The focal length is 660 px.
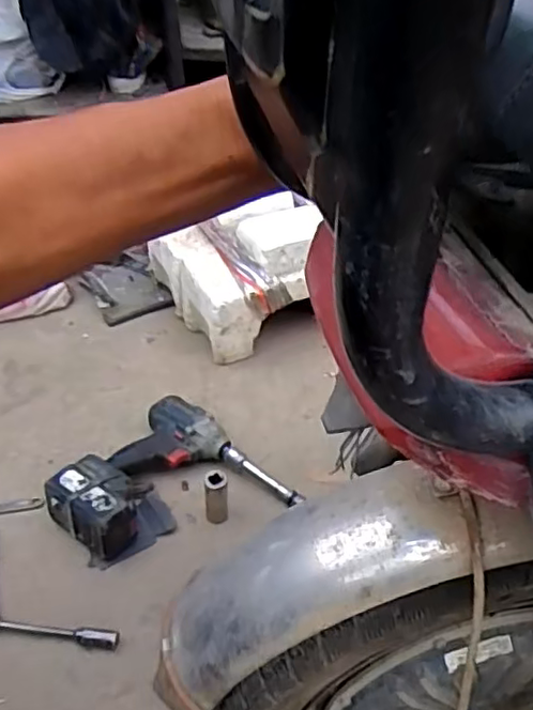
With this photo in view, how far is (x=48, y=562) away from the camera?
2.556 feet

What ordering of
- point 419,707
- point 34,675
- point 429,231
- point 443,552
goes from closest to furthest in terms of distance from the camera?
point 429,231
point 443,552
point 419,707
point 34,675

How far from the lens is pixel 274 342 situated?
3.520 feet

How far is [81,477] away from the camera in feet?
2.574

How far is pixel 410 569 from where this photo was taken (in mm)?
333

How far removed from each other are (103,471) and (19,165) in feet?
1.819

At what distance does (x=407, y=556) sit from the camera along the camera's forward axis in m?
0.333

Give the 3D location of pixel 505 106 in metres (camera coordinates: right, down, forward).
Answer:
(0.064, -0.066, 0.178)

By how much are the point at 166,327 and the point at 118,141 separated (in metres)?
0.836

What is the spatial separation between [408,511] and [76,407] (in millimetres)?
720

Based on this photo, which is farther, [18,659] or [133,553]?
[133,553]

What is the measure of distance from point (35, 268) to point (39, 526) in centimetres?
58.3

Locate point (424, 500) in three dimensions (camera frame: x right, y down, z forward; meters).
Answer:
(0.083, 0.078, 0.338)

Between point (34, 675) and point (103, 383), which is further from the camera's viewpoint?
point (103, 383)

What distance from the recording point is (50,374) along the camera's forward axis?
101.6 cm

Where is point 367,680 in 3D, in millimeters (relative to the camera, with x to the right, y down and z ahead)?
(66, 213, 414)

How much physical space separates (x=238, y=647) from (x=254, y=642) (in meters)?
0.014

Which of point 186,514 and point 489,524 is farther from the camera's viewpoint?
point 186,514

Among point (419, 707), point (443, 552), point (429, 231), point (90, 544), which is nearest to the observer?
point (429, 231)

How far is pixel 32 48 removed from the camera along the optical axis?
1122 millimetres

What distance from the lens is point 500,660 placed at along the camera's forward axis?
1.332 feet

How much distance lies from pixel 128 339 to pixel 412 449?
92.5 centimetres

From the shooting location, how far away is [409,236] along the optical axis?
118mm
